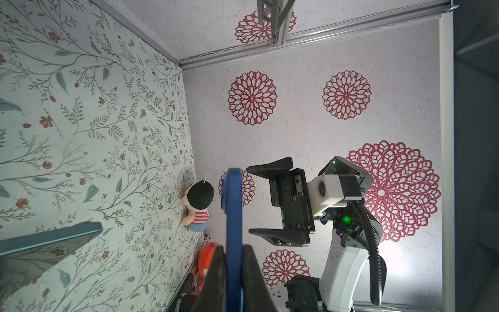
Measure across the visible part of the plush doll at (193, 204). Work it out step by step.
Physical size ≈ 9.0 cm
Edge pixels: (181, 202), (207, 207)
Apparent size = sqrt((207 - 181)^2 + (207 - 202)^2) = 26 px
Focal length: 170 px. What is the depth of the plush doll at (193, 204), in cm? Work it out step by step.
Depth = focal length * physical size / apparent size = 170 * 9.0 / 26 = 58.8 cm
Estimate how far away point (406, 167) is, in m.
0.674
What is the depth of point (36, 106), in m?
0.250
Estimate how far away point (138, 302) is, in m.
0.398
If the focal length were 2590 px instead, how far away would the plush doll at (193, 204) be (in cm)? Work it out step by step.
Depth = focal length * physical size / apparent size = 2590 * 9.0 / 26 = 896.5 cm
